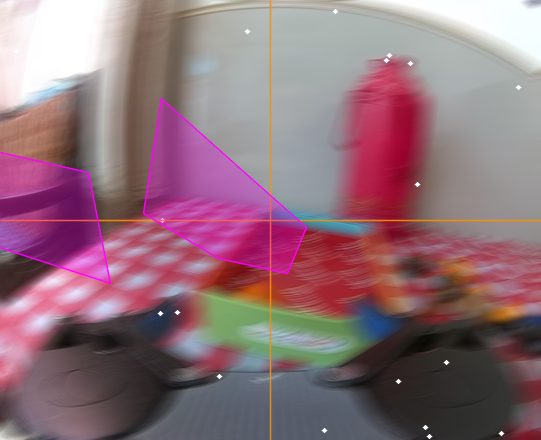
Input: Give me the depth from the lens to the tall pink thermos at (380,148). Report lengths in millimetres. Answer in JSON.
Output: {"value_mm": 421}
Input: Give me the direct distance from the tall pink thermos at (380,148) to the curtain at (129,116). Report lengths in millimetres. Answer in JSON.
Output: {"value_mm": 571}
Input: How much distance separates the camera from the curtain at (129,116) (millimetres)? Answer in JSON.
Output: {"value_mm": 543}
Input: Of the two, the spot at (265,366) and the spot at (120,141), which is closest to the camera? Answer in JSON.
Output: {"value": "spot at (265,366)"}
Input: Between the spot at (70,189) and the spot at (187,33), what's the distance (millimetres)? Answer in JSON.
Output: {"value_mm": 529}
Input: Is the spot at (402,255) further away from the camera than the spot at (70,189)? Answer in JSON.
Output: {"value": false}
